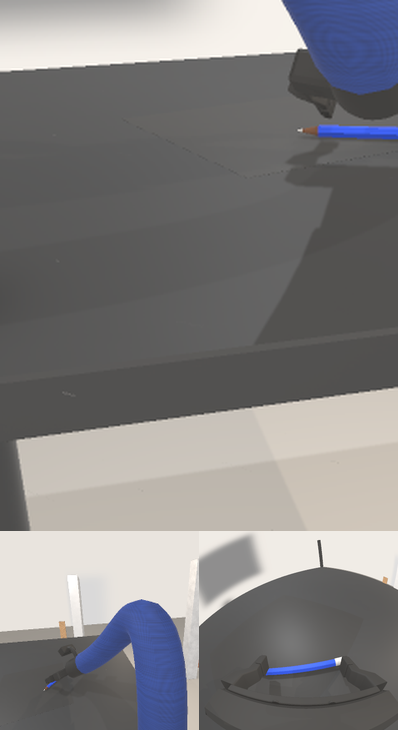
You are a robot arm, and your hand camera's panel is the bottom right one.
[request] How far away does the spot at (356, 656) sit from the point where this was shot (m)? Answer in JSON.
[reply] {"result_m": 0.110}
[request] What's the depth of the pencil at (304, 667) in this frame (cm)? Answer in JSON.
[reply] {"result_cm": 10.7}
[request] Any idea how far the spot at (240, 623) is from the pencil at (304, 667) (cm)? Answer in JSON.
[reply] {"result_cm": 21.9}
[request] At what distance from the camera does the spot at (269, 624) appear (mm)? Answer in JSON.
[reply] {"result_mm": 198}
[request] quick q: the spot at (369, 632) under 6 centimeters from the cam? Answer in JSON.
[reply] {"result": false}
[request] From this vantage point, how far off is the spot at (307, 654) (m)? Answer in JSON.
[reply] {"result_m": 0.130}
